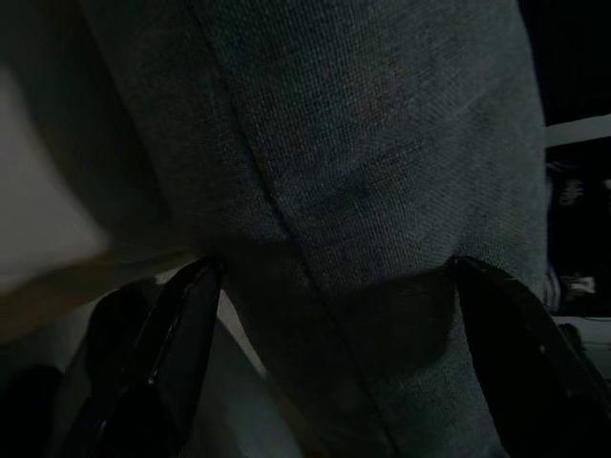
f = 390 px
Figure out whether the surface at (453, 321) or the surface at (431, 136) is nearer the camera.
surface at (431, 136)
Figure out whether the surface at (367, 52) or the surface at (384, 209) is nearer the camera.
surface at (367, 52)
Figure out whether the surface at (266, 354) or the surface at (284, 41) is nearer the camera.
surface at (284, 41)
What's the depth to the surface at (260, 255)? In centimetres, please. Round it.
10
